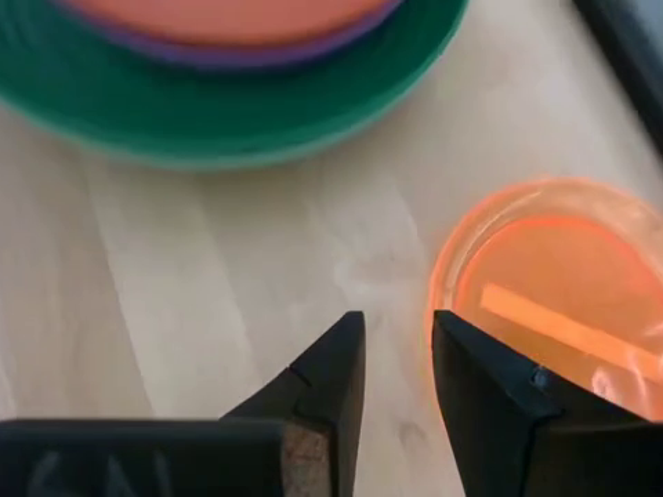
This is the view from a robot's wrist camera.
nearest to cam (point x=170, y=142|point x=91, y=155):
point x=170, y=142
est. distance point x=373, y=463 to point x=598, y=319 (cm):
13.3
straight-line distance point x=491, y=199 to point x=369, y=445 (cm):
13.6
